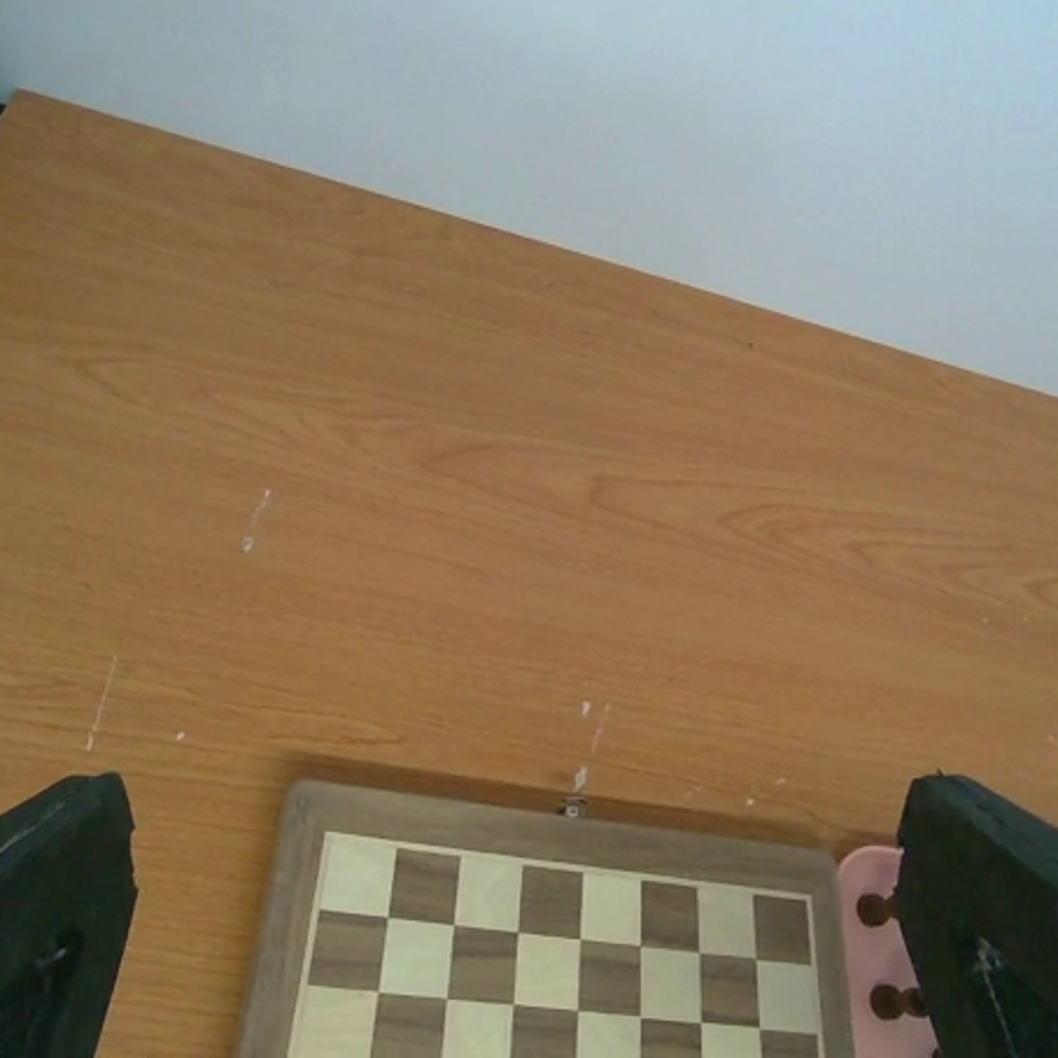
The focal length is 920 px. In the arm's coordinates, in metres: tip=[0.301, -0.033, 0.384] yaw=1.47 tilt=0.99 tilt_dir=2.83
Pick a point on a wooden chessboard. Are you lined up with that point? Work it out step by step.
Wooden chessboard: pixel (434, 928)
Going straight down, the gripper lands at: (273, 978)
Offset right in the image ≈ 0.068 m
Offset up in the image ≈ 0.021 m
Image right, in the arm's axes = (cos(yaw), sin(yaw)) = (cos(1.47), sin(1.47)) = (0.101, 0.995)
Image up, in the arm's axes = (-sin(yaw), cos(yaw)) = (-0.995, 0.101)
Move = offset right × image right + offset up × image up = 0.068 × (0.101, 0.995) + 0.021 × (-0.995, 0.101) = (-0.014, 0.070) m
Goal = tip + move = (0.301, -0.033) + (-0.014, 0.070) = (0.287, 0.037) m
Length of the move = √((-0.014)² + 0.070²) = 0.071 m
Lined up (within 0.02 m)? 0.071 ≥ 0.02, so no
